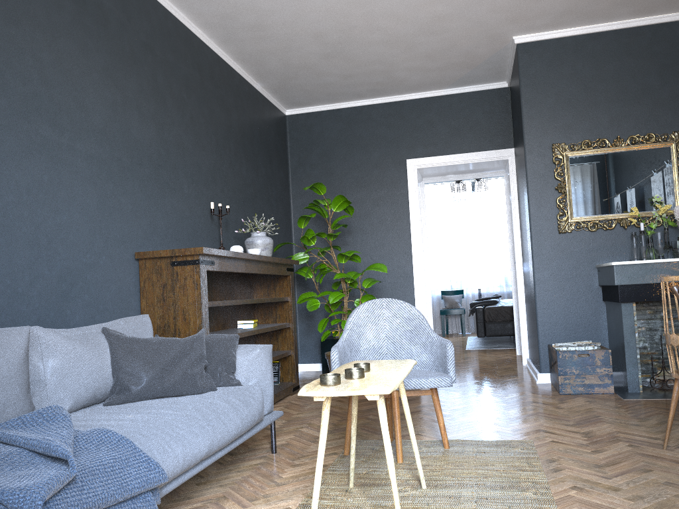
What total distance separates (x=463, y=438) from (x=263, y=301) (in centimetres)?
195

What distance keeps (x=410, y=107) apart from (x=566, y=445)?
14.3 ft

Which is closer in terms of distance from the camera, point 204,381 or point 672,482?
point 672,482

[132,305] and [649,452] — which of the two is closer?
[649,452]

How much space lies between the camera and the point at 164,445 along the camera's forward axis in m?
2.06

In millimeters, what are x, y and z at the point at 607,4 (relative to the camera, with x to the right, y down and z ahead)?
(2104, -2037, 4624)

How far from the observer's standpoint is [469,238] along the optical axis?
422 inches

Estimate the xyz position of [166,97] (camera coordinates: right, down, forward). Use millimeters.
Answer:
(-1208, -1163, 4112)

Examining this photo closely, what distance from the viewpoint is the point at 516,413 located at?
3.87 m

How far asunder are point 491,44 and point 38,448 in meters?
4.90

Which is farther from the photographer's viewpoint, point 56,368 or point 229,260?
point 229,260

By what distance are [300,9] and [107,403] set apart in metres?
3.23

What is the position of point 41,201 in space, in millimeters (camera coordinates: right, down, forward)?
(-1443, -304, 2846)

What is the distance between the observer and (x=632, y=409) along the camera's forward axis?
12.5 feet

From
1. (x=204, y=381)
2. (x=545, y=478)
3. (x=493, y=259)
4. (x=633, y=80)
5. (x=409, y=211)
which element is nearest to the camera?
(x=545, y=478)

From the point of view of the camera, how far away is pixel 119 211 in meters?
3.47

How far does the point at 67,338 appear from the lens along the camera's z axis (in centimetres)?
244

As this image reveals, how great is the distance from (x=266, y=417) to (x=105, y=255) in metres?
1.29

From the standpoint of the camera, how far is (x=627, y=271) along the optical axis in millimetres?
4321

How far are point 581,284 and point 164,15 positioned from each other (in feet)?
12.7

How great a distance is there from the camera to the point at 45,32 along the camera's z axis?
2.95 m

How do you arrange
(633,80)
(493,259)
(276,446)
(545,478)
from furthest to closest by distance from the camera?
1. (493,259)
2. (633,80)
3. (276,446)
4. (545,478)

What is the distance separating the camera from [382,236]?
21.3ft
